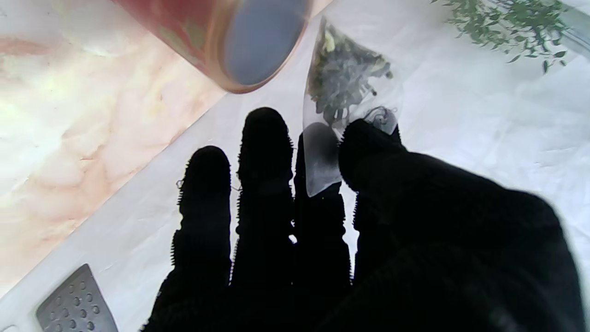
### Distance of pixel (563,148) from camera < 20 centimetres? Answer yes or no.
No.

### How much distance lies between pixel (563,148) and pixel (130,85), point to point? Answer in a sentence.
The distance from pixel (563,148) to pixel (130,85) is 68.1 centimetres.

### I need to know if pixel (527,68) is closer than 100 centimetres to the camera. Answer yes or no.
Yes.

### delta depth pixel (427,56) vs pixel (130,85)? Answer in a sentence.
Along the optical axis, pixel (427,56) is offset behind pixel (130,85) by 19.0 centimetres.

